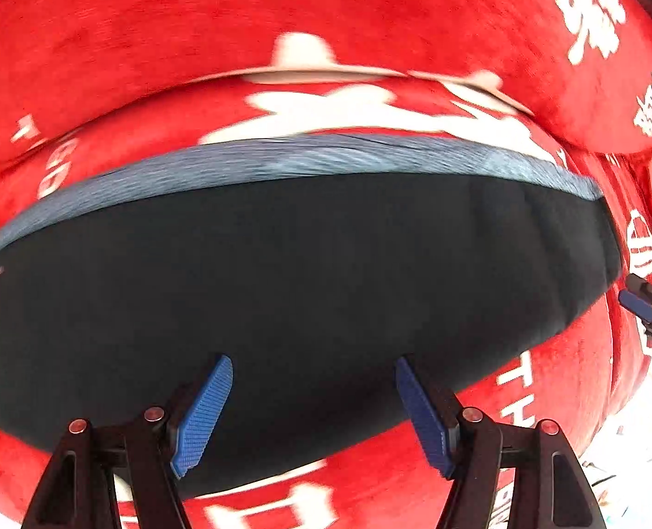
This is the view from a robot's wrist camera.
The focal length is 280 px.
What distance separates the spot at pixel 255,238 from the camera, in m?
0.145 m
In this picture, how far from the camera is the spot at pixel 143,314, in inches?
5.0 in
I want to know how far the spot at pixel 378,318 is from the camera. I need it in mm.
146 mm
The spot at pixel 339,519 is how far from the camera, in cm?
12.6 cm
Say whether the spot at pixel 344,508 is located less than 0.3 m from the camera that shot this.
yes
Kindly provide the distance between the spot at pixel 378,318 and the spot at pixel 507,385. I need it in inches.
4.5 in
